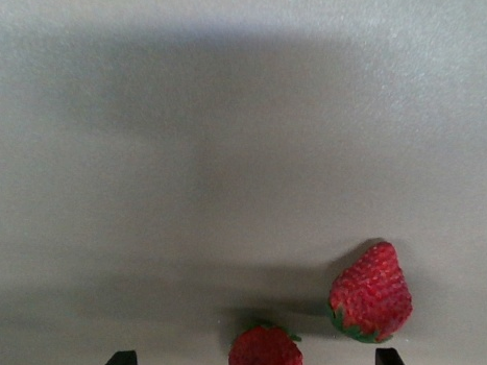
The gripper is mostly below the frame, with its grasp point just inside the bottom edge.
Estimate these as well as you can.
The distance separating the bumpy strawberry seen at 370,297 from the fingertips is 54 mm.
